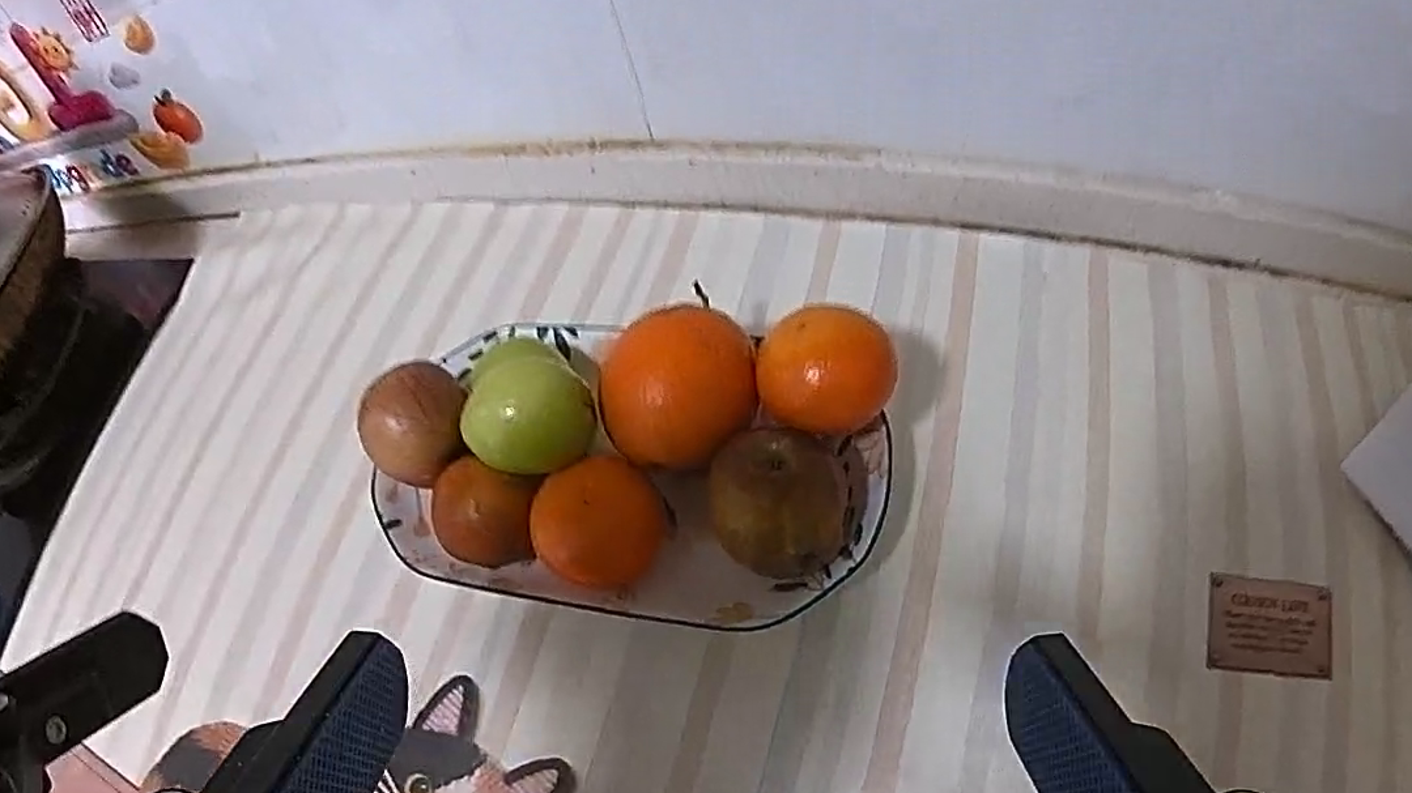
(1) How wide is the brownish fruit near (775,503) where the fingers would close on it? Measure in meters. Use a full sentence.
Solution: Edge to edge, the brownish fruit near (775,503) spans 0.058 meters.
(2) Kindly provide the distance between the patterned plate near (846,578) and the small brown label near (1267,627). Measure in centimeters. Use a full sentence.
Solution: The straight-line distance between the patterned plate near (846,578) and the small brown label near (1267,627) is 21.3 centimeters.
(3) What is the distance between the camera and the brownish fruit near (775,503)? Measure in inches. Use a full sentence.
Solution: The distance from the camera to the brownish fruit near (775,503) is 13.0 inches.
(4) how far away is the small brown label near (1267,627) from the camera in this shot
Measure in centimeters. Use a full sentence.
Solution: Relative to the camera, the small brown label near (1267,627) sits at a depth of 30.9 centimeters.
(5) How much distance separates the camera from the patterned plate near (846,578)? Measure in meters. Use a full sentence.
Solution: Seen from the camera, the patterned plate near (846,578) lies at a depth of 0.341 meters.
